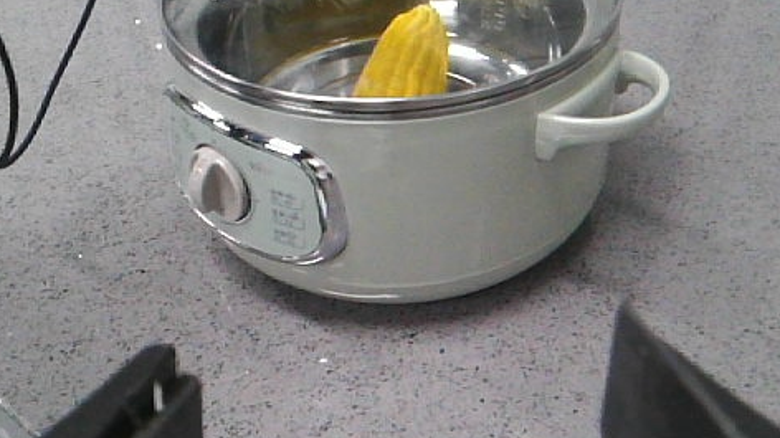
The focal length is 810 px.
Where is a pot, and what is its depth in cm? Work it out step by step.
Location: (392, 200)
Endpoints: (170, 124), (667, 76)
Apparent size = √((667 - 170)² + (124 - 76)²) = 499 px
Physical size ≈ 23.7 cm
Distance = focal length × physical size / apparent size = 810 × 23.7 / 499 = 38.5 cm
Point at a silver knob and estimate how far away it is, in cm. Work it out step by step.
Location: (215, 185)
Endpoints: (190, 161), (244, 215)
Apparent size = √((244 - 190)² + (215 - 161)²) = 76 px
Physical size ≈ 3.6 cm
Distance = focal length × physical size / apparent size = 810 × 3.6 / 76 = 38.4 cm
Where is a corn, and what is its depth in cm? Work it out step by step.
Location: (407, 65)
Endpoints: (372, 51), (447, 51)
Apparent size = 447 - 372 = 75 px
Physical size ≈ 4.3 cm
Distance = focal length × physical size / apparent size = 810 × 4.3 / 75 = 46.4 cm
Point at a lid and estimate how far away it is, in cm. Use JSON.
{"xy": [278, 7], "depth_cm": 50.5}
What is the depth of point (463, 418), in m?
0.38
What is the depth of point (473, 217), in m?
0.38
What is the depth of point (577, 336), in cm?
41.6
